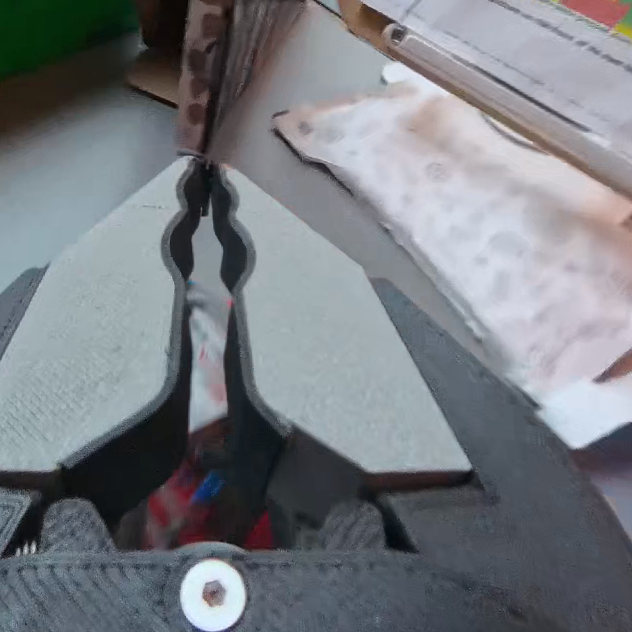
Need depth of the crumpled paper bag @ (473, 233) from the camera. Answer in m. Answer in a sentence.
I'd say 0.372m.

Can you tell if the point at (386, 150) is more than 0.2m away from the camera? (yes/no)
Yes

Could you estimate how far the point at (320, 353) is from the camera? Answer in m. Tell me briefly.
Roughly 0.084m from the viewpoint.

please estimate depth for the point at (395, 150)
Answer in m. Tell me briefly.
Depth: 0.397m.

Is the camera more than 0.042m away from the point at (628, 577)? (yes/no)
Yes

